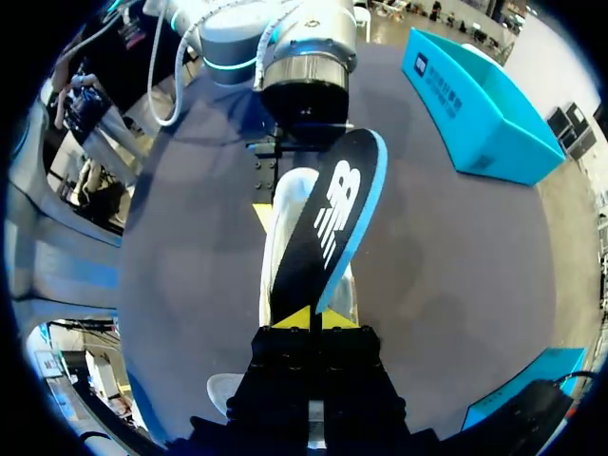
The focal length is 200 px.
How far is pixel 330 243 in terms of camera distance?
10.3cm

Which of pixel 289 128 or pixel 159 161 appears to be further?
pixel 159 161

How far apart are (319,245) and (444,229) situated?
0.740 feet

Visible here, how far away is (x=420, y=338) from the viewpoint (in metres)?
0.207

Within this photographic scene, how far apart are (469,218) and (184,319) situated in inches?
17.99

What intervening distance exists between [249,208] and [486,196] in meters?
0.400

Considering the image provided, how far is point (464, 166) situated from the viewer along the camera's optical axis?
25.5 centimetres

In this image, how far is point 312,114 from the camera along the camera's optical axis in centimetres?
14.1

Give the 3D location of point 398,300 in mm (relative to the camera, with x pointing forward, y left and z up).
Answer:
(224, -100, -83)

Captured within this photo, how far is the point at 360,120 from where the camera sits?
1.007 feet

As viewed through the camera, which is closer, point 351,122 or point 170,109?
point 351,122

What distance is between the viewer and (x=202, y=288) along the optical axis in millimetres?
236

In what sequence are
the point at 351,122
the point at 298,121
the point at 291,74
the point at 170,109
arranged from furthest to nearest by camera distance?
the point at 170,109 → the point at 351,122 → the point at 298,121 → the point at 291,74

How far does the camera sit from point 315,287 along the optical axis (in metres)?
0.104

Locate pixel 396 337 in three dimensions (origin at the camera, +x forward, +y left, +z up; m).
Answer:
(0.210, -0.098, -0.129)

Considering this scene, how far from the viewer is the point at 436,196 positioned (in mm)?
261

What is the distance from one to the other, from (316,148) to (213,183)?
0.622 ft
